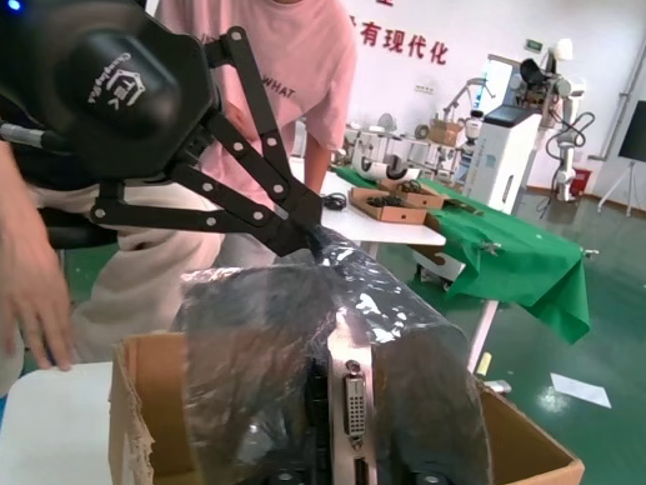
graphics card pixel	x=351, y=434
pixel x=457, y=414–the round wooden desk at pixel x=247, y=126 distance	not in the image
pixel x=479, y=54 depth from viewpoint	6.86 m
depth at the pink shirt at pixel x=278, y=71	1.04 m
